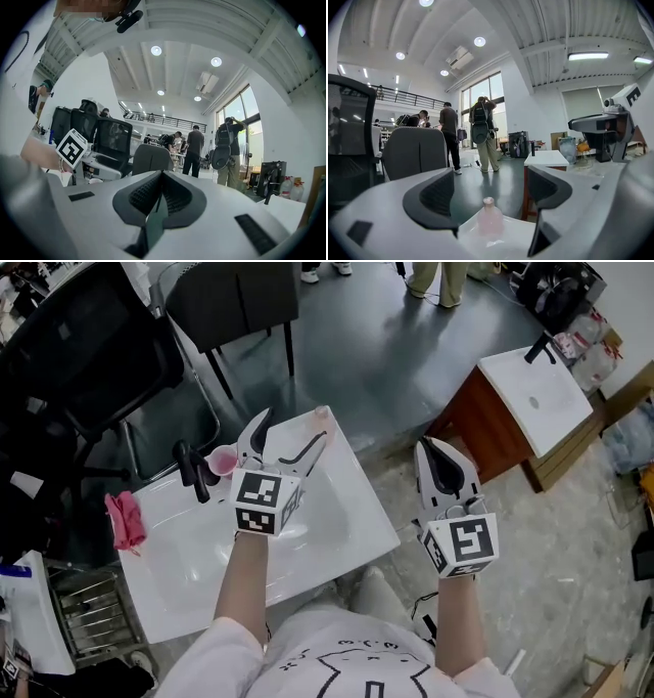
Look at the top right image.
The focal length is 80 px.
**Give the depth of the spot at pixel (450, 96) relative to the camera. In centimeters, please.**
633.7

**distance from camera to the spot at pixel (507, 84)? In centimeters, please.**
378.1

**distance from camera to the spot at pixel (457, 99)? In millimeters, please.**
5922

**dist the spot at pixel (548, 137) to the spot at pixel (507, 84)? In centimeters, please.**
309.6

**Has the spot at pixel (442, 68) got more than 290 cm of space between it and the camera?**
Yep.

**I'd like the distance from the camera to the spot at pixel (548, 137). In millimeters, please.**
2854

